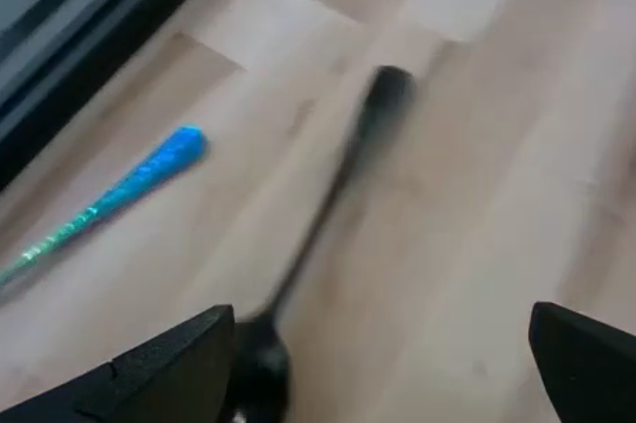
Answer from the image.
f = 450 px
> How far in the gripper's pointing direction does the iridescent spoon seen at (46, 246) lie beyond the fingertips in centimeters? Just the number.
7.9
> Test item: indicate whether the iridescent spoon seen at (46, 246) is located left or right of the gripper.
left
